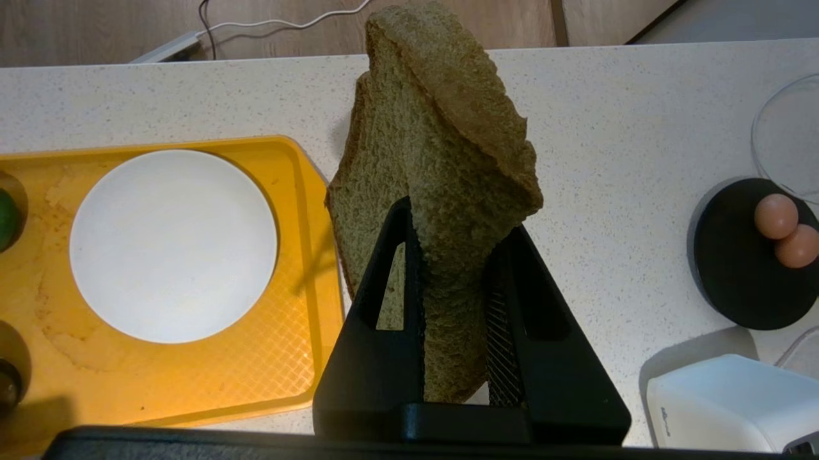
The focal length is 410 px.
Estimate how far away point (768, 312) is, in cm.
51.2
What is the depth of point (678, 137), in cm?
52.4
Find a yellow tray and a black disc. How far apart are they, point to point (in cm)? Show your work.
Yellow tray: pixel (192, 377), depth ≈ 43.6 cm
Black disc: pixel (742, 281), depth ≈ 51.1 cm
Difference across the image ≈ 65.6 cm
Depth difference = 51.1 - 43.6 = 7.5 cm
Straight-line distance = √(difference across the image² + depth difference²) = √(65.6² + 7.5²) = 66.0 cm
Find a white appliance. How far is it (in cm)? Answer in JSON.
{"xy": [723, 403], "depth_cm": 39.7}
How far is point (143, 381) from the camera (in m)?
0.430
